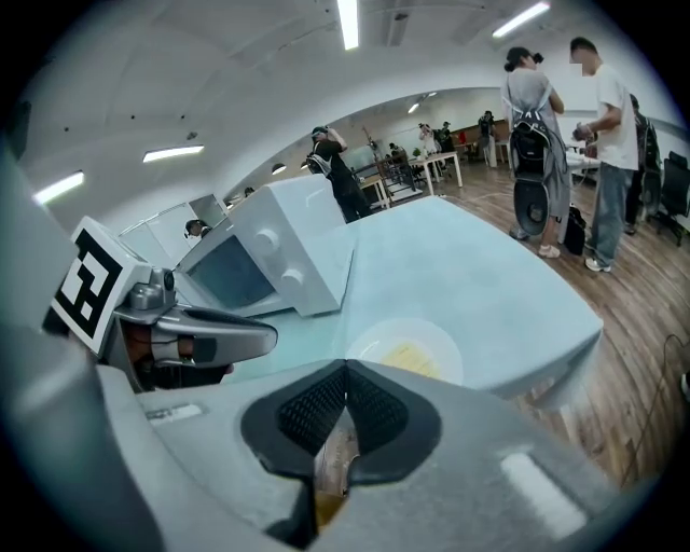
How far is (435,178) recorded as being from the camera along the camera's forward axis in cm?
383.4

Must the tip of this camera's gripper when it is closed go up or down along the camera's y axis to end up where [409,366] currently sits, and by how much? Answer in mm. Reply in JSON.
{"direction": "down", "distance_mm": 59}

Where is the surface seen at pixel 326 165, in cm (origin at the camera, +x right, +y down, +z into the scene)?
(-25.8, -145.6, 184.8)

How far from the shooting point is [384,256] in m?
0.43

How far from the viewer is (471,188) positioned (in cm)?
252.3

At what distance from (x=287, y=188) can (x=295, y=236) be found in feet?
0.27

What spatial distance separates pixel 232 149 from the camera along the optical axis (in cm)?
282.5

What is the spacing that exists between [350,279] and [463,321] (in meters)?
0.27

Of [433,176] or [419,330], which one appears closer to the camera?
[419,330]

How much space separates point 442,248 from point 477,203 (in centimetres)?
269.1

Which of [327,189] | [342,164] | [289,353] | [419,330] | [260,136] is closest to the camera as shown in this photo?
[419,330]

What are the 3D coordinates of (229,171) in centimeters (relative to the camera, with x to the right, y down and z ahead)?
(-295.5, -268.5, 315.2)

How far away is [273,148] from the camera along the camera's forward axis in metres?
2.91

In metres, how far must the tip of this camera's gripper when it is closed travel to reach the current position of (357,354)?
0.14

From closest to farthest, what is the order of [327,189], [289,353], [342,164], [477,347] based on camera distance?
[477,347]
[289,353]
[327,189]
[342,164]

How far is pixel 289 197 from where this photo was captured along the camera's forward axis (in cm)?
22.4

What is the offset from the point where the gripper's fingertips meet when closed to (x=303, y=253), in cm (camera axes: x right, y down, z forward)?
(-5.8, -9.0, 13.4)

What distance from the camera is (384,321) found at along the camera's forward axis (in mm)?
256

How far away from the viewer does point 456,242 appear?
347mm

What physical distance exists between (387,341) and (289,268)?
190 mm

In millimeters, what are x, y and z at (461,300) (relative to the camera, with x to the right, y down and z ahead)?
(187, 36, 229)

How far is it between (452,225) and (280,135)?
4171 mm

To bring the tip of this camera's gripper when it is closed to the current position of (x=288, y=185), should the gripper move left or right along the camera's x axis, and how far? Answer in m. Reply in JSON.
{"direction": "left", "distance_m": 0.083}

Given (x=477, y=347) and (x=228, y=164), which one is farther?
(x=228, y=164)

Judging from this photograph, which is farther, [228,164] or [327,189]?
[228,164]

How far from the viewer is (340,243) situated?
0.41 metres

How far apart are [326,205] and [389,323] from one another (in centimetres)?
30.8
